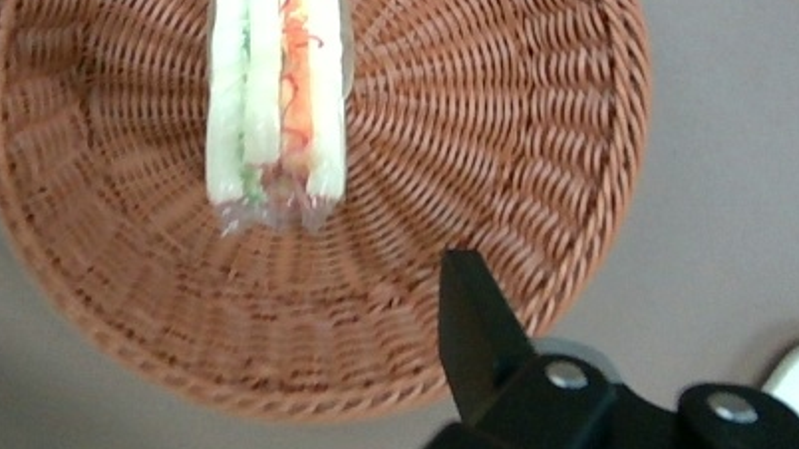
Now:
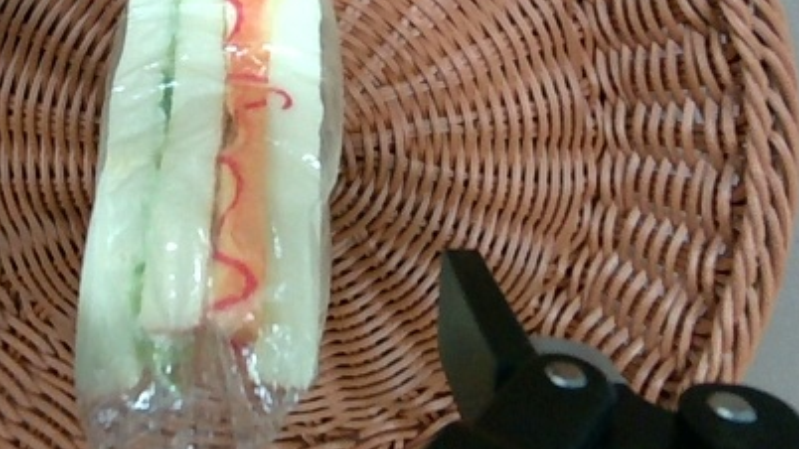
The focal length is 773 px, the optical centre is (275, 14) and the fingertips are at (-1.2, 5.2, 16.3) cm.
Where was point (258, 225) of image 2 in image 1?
[308, 112]
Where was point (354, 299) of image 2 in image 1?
[362, 195]
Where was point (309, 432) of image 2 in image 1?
[331, 295]
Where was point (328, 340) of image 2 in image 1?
[344, 227]
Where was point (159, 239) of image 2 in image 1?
[252, 119]
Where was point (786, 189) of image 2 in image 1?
[641, 101]
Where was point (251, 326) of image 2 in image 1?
[307, 165]
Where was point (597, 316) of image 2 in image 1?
[529, 202]
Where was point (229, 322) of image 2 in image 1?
[295, 160]
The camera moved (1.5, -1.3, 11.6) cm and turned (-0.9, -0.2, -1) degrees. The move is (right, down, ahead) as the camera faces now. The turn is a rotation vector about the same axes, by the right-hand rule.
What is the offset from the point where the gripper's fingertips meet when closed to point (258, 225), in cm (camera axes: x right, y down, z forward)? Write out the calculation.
Match in image 1: (308, 112)
Lens distortion: small
With the camera's turn undone = (308, 112) rotated by (0.9, 0.2, 1) degrees = (309, 100)
Parallax in y = 100 - 225 = -125 px
Pixels from centre = 100 - 14 = 86 px
Depth = (focal length × move down - pixels from centre × move ahead) / parallax = (773 × (-1.3) - 86 × 11.6) / (-125) = (-1004.9 - 997.6) / (-125) = -2002.5 / (-125) = 16.0 cm
Right of the camera = (x - centre x) × depth / focal length = (258 - 275) × 16.0 / 773 = -0.4 cm
Down from the camera = (y - centre y) × depth / focal length = (225 - 14) × 16.0 / 773 = 4.4 cm
Offset = (right, down, depth) - fingertips = (-0.4, 4.4, 16.0) - (-1.2, 5.2, 16.3) = (0.8, -0.8, -0.3) cm
Would closing now pinch that exact spot? yes
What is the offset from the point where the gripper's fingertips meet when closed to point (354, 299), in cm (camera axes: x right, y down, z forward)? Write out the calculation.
Match in image 1: (362, 195)
Lens distortion: small
With the camera's turn undone = (362, 195) rotated by (0.9, 0.2, 1) degrees = (361, 184)
Parallax in y = 184 - 299 = -115 px
Pixels from centre = 184 - 14 = 170 px
Depth = (focal length × move down - pixels from centre × move ahead) / parallax = (773 × (-1.3) - 170 × 11.6) / (-115) = (-1004.9 - 1972) / (-115) = -2976.9 / (-115) = 25.9 cm
Right of the camera = (x - centre x) × depth / focal length = (354 - 275) × 25.9 / 773 = 2.6 cm
Down from the camera = (y - centre y) × depth / focal length = (299 - 14) × 25.9 / 773 = 9.5 cm
Offset = (right, down, depth) - fingertips = (2.6, 9.5, 25.9) - (-1.2, 5.2, 16.3) = (3.8, 4.3, 9.6) cm
Would closing now pinch that exact spot? no
